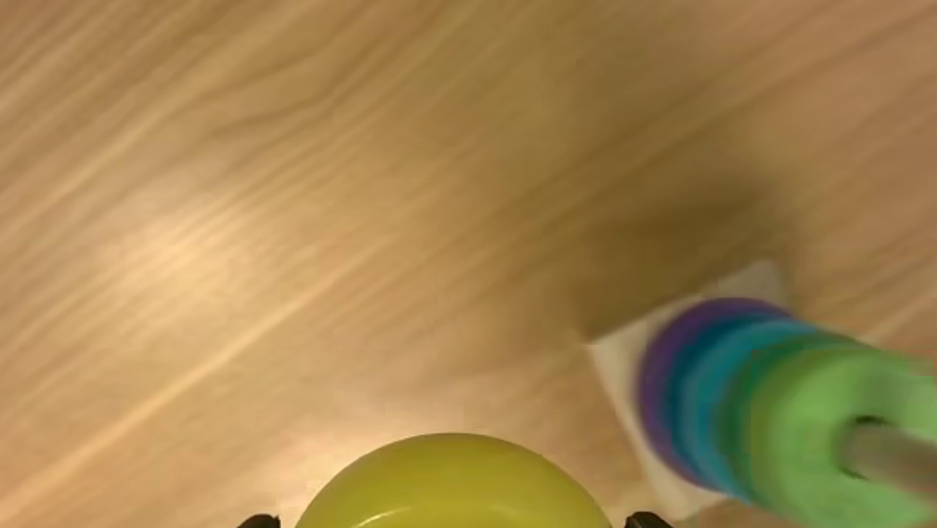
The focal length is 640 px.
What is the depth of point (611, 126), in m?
0.284
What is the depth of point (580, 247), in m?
0.286
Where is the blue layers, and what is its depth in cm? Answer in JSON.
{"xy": [702, 407], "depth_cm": 21.1}
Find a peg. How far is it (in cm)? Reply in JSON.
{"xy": [900, 461], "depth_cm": 15.0}
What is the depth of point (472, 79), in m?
0.286
